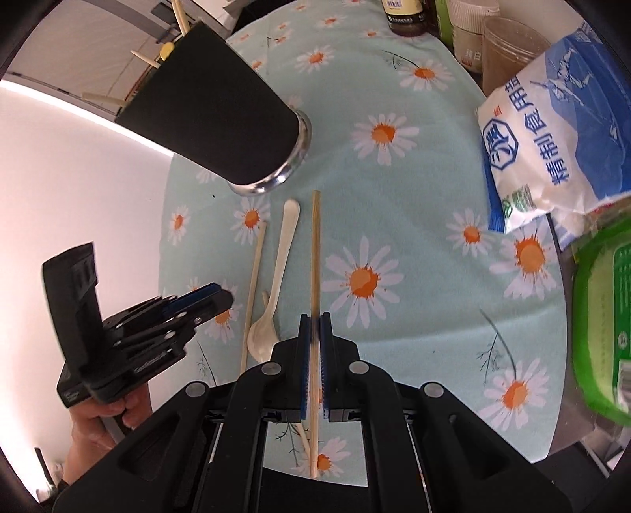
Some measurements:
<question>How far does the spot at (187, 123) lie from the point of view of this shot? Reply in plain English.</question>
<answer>In camera coordinates, the spot at (187, 123) has a depth of 14.0 cm.</answer>
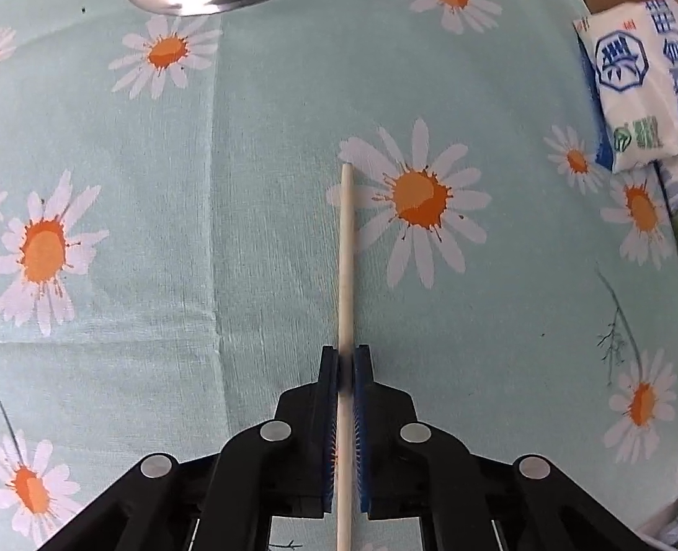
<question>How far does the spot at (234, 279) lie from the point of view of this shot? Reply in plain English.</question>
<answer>In camera coordinates, the spot at (234, 279) has a depth of 13.1 cm.</answer>
